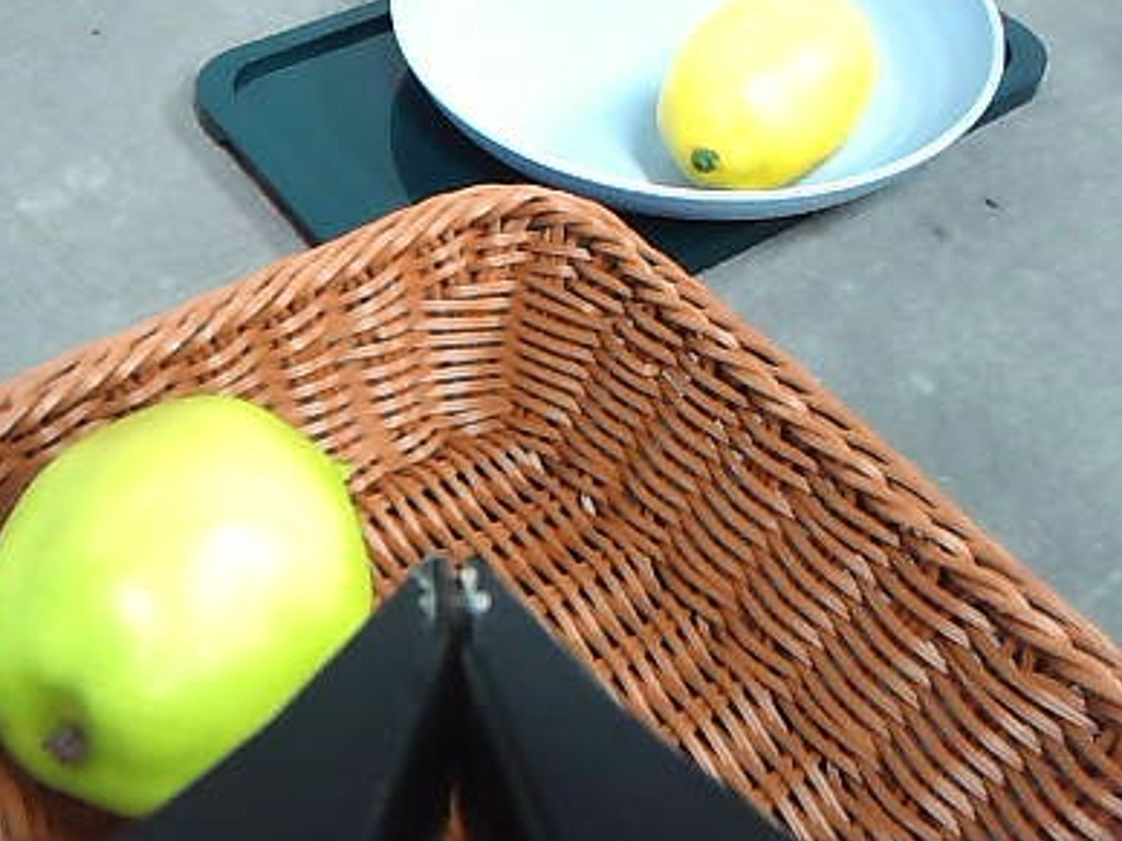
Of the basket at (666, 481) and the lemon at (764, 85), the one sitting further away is the lemon.
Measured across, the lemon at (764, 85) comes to 2.9 inches.
